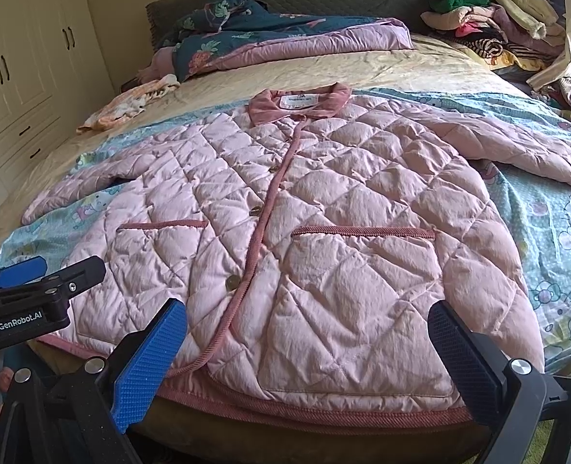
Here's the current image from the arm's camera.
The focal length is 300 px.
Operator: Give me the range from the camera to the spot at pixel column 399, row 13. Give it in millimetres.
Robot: 1540 millimetres.
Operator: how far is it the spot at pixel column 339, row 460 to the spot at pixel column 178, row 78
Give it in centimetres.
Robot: 166.4 centimetres.
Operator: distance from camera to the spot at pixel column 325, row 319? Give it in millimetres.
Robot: 226 millimetres.
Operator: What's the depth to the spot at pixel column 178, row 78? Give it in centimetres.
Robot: 136.4 centimetres.
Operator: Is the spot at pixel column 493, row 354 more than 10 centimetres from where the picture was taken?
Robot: No.
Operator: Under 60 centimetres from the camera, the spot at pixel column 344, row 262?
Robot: Yes.
